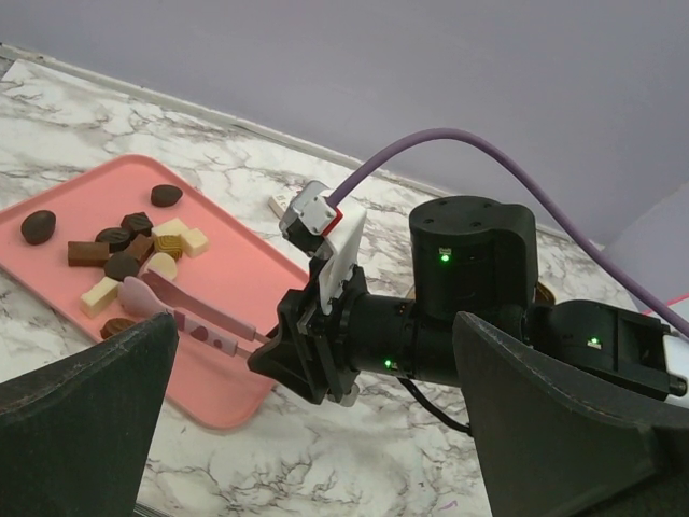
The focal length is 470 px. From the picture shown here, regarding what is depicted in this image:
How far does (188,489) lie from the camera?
369 millimetres

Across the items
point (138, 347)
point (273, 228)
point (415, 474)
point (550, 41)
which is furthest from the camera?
point (550, 41)

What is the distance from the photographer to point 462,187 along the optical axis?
89.0 cm

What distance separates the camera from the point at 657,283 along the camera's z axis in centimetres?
94.1

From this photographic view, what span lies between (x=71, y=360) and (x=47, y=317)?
36.7 cm

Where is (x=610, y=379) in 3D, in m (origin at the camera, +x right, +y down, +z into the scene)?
(0.144, 0.066, 0.252)

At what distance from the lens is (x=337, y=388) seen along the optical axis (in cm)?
34.5

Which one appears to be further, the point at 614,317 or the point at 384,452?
the point at 384,452

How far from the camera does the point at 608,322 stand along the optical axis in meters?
0.280

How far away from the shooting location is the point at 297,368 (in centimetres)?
36.6

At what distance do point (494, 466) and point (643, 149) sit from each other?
0.938 meters

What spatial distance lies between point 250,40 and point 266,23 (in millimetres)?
34

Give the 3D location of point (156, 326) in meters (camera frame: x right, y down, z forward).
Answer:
(-0.054, 0.019, 0.131)

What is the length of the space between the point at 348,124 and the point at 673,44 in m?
0.505

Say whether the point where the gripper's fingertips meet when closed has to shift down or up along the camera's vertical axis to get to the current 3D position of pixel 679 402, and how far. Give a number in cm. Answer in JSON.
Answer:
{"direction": "down", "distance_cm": 5.4}

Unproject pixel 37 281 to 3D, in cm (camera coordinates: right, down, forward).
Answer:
(-28.1, 2.1, 41.7)

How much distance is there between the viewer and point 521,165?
860 millimetres

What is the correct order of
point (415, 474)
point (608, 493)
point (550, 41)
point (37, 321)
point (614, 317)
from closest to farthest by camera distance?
1. point (608, 493)
2. point (614, 317)
3. point (37, 321)
4. point (415, 474)
5. point (550, 41)

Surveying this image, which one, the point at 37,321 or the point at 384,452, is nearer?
the point at 37,321

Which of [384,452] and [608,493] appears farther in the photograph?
[384,452]

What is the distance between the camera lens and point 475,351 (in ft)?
0.419

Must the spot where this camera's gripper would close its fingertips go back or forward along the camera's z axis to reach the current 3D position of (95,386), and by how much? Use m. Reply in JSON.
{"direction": "back", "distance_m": 0.053}

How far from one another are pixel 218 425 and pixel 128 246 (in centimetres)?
20.3

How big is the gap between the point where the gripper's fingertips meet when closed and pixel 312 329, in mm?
162

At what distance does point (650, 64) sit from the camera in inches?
28.79

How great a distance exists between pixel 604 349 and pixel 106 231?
0.447m

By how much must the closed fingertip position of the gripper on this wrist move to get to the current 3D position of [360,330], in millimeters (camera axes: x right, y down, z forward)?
(21, 29, 174)
